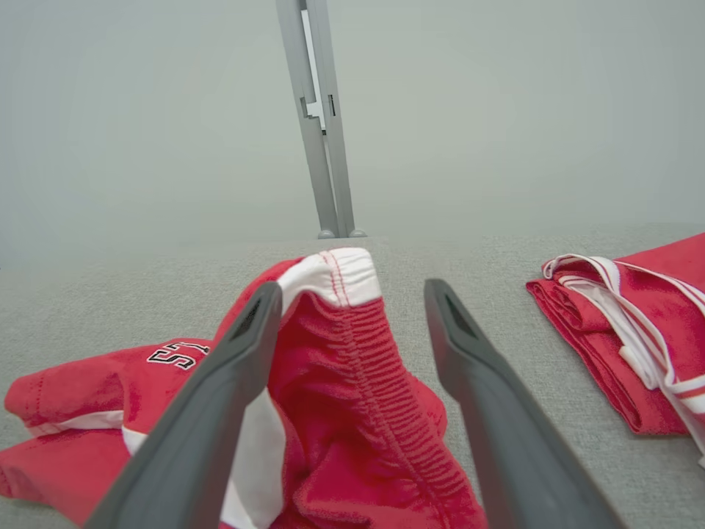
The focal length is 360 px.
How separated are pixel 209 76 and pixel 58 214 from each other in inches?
21.60

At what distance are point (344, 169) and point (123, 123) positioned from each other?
46.1 centimetres

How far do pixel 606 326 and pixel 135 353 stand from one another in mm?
301

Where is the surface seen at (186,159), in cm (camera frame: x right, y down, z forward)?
(-34.3, -21.7, 73.4)

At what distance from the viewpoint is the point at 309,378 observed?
0.121 metres

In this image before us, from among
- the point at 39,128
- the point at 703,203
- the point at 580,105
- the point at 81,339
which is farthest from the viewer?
the point at 39,128

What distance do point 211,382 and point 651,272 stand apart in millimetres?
304

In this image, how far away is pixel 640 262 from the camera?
0.285 metres

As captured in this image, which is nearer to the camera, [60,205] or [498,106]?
[498,106]

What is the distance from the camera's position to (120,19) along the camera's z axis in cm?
61.1

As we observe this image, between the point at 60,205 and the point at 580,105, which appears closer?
the point at 580,105

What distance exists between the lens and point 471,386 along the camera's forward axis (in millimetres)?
77

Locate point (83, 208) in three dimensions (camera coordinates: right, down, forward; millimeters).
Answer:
(-639, -134, 830)

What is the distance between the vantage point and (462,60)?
1.877ft

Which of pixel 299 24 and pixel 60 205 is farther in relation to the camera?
pixel 60 205

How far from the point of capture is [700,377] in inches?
7.02

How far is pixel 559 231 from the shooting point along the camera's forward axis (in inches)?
15.82

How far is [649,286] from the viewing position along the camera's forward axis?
0.255 metres

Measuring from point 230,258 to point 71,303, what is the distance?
17.7cm

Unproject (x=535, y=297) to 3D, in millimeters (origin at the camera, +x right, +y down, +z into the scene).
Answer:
(147, 27, 295)

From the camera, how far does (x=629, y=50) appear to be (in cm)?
53.3

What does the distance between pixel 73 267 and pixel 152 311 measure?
0.229 meters

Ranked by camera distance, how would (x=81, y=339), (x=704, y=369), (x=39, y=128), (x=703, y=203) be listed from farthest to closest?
(x=39, y=128) > (x=703, y=203) > (x=81, y=339) > (x=704, y=369)
